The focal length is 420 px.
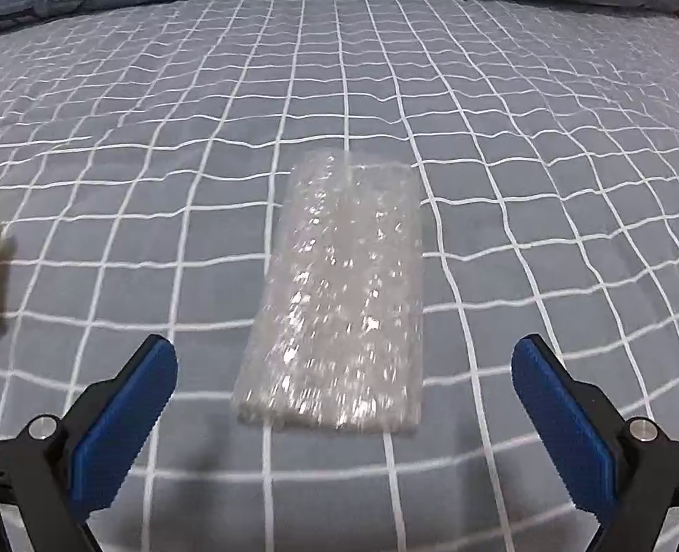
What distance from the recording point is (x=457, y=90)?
35.2 cm

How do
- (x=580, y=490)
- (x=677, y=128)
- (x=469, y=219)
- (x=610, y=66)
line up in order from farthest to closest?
(x=610, y=66)
(x=677, y=128)
(x=469, y=219)
(x=580, y=490)

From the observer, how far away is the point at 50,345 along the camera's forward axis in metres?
0.181

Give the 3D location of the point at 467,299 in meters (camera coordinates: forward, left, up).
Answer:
(0.209, -0.066, -0.013)

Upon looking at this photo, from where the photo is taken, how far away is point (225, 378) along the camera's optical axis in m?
0.179

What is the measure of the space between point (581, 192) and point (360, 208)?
0.588 ft

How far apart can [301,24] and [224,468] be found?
522 millimetres

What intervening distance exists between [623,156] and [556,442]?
0.314 meters

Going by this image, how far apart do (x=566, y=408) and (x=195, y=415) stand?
145 mm

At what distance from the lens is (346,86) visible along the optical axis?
351mm

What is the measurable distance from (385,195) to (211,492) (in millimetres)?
156

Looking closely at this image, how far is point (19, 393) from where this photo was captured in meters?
0.162

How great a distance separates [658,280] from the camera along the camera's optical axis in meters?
0.214

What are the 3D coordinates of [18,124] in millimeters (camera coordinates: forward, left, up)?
(317, 336, 143)

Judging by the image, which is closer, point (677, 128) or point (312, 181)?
point (312, 181)

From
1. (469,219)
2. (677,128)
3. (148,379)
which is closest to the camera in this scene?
(148,379)

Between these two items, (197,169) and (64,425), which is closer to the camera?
(64,425)

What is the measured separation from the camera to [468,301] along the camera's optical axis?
0.682 feet

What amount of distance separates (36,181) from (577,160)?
0.427 metres

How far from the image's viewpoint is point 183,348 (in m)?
0.188

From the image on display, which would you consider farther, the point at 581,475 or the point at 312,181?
the point at 312,181

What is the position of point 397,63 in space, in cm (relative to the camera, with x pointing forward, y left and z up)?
(39.3, -6.1, 22.1)

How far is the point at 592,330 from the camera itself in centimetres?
19.7
